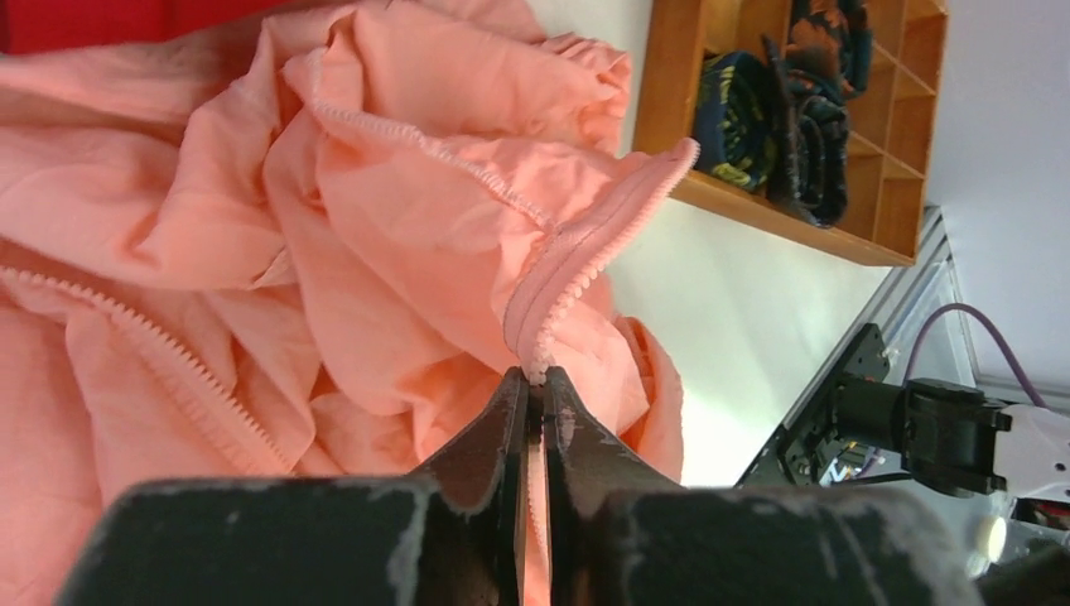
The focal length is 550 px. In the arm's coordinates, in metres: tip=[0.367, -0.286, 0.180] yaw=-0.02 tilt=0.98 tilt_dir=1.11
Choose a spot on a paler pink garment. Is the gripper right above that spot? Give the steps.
Paler pink garment: at (324, 205)
Spot straight below the gripper: (429, 346)
Offset right in the image ≈ -0.037 m
Offset up in the image ≈ 0.054 m
Image right, in the arm's axes = (cos(yaw), sin(yaw)) = (cos(-0.02), sin(-0.02)) = (1.000, -0.020)
Image up, in the arm's axes = (-sin(yaw), cos(yaw)) = (0.020, 1.000)
Move = offset right × image right + offset up × image up = -0.037 × (1.000, -0.020) + 0.054 × (0.020, 1.000) = (-0.036, 0.055) m
Goal = tip + move = (0.367, -0.286) + (-0.036, 0.055) = (0.331, -0.231) m
Length of the move = √((-0.036)² + 0.055²) = 0.066 m
Lined up (within 0.02 m)? 0.066 ≥ 0.02, so no
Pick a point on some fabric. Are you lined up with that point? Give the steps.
Fabric: at (737, 91)
Spot straight below the gripper: (429, 346)
Offset right in the image ≈ 0.220 m
Offset up in the image ≈ 0.149 m
Image right, in the arm's axes = (cos(yaw), sin(yaw)) = (cos(-0.02), sin(-0.02)) = (1.000, -0.020)
Image up, in the arm's axes = (-sin(yaw), cos(yaw)) = (0.020, 1.000)
Move = offset right × image right + offset up × image up = 0.220 × (1.000, -0.020) + 0.149 × (0.020, 1.000) = (0.223, 0.145) m
Goal = tip + move = (0.367, -0.286) + (0.223, 0.145) = (0.590, -0.141) m
Length of the move = √(0.223² + 0.145²) = 0.266 m
Lined up (within 0.02 m)? 0.266 ≥ 0.02, so no
